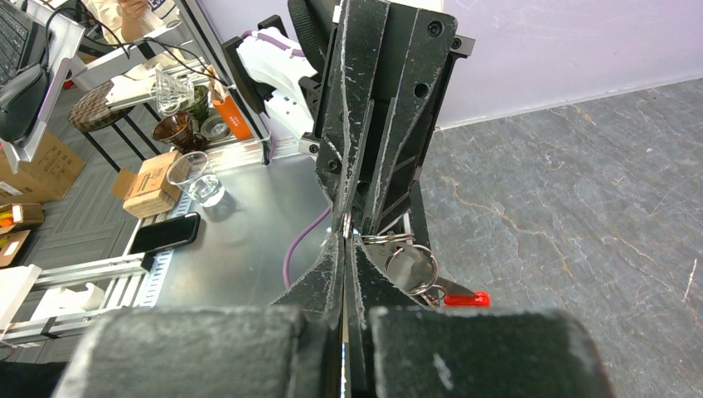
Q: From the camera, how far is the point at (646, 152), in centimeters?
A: 57.8
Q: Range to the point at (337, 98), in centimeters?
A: 20.2
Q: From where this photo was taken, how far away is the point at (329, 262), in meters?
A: 0.110
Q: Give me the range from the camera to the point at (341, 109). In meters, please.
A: 0.201
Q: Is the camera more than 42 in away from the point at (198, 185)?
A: no
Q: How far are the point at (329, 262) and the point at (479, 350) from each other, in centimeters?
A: 8.1
